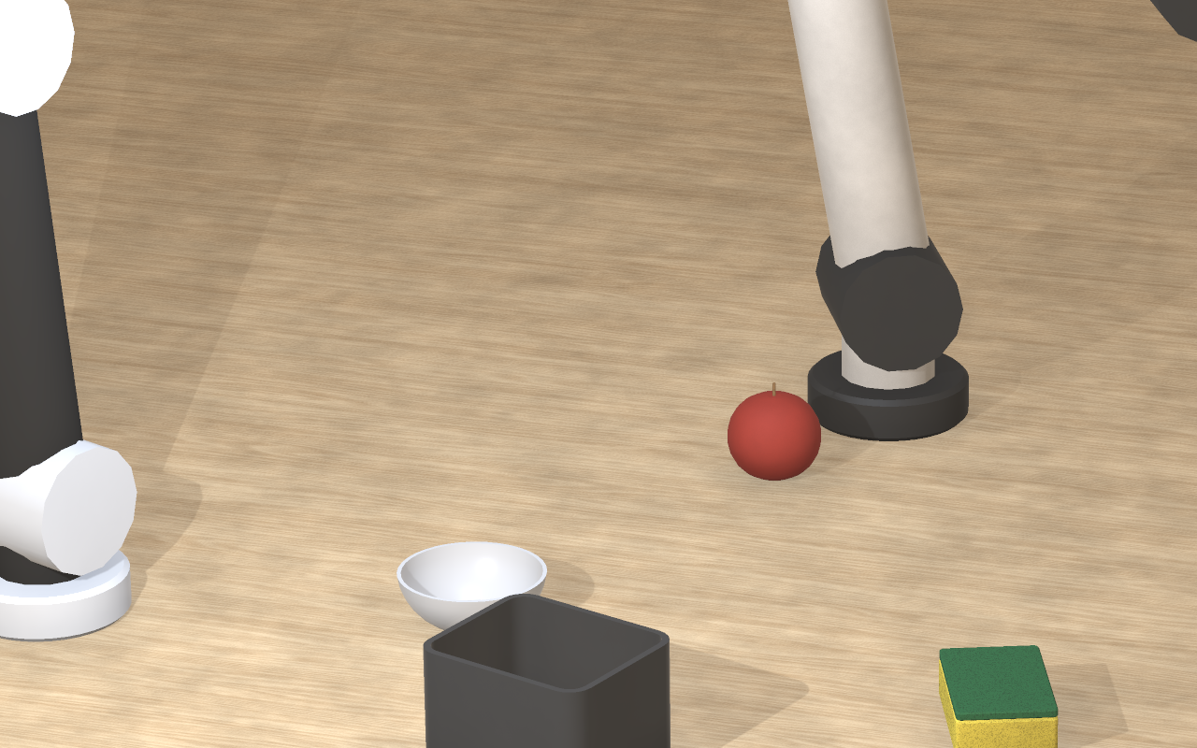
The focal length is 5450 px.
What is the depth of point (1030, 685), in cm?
377.7
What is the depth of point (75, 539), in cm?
393.8
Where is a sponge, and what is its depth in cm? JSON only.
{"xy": [998, 697], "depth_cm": 375.9}
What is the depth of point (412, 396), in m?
4.39
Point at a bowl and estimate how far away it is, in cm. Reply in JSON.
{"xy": [467, 579], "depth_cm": 400.9}
